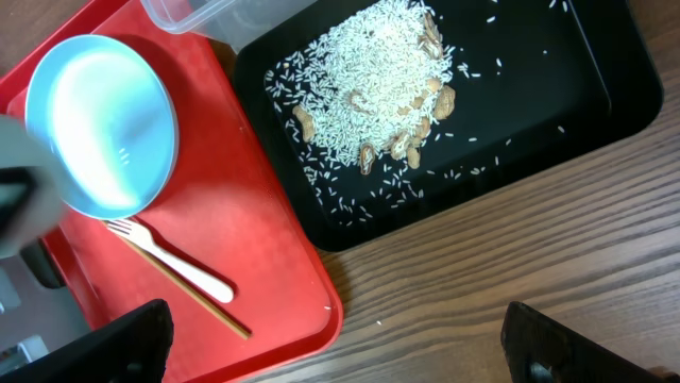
### From the camera's perspective on the wrist, up or down to point at the black tray at x=584, y=88?
up

### Please say if the black tray at x=584, y=88 is on the left or right of the tool.
right

### how much left or right till im lined up with the chopstick at x=156, y=264
Say it as you would aloud.
left: twenty centimetres

### how far r the fingers from the white fork at x=125, y=228
Say it as you would aloud.
thirty-seven centimetres

### In the approach direction, what's the distance between the fingertips and the black tray at x=584, y=88? Say it as you would aloud.
twenty centimetres

